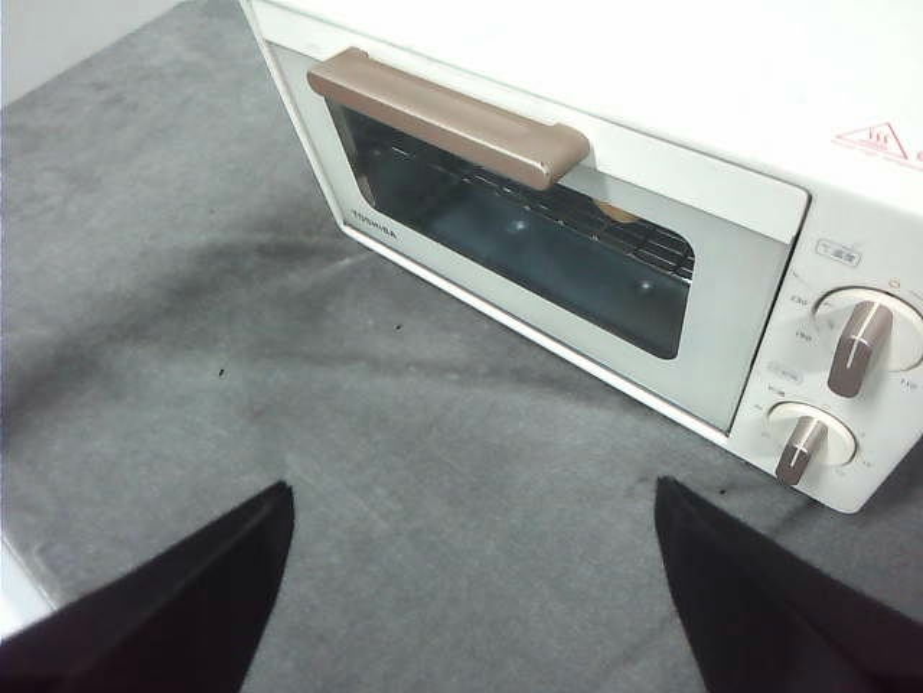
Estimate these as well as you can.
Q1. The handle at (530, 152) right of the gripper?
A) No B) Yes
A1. B

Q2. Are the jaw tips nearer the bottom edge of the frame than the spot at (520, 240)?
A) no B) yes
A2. B

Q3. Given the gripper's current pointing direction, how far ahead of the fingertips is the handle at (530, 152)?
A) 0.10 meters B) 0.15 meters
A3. B

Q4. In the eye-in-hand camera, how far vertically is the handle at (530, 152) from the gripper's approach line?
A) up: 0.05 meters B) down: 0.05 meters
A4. A

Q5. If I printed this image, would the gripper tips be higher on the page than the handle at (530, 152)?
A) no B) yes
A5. A

